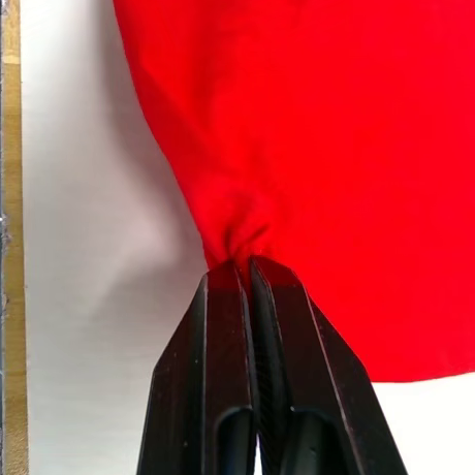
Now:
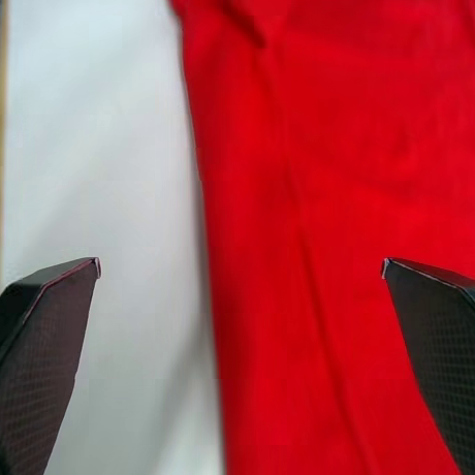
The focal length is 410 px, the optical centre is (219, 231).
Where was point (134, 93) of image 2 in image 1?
out of view
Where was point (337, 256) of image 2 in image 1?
out of view
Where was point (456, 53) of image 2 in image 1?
out of view
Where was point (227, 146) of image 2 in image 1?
out of view
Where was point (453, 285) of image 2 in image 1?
on the gripper
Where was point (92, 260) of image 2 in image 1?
on the gripper
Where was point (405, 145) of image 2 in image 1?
out of view
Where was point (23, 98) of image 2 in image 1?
out of view
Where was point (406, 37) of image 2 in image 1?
out of view
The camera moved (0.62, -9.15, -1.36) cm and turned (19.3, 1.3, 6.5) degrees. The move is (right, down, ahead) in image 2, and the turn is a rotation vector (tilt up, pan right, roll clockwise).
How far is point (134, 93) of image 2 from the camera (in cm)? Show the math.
Match in image 1: out of view, so can't triangulate
Depth ≈ 20.8 cm
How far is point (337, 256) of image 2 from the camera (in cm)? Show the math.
Match in image 1: out of view, so can't triangulate
Depth ≈ 20.0 cm
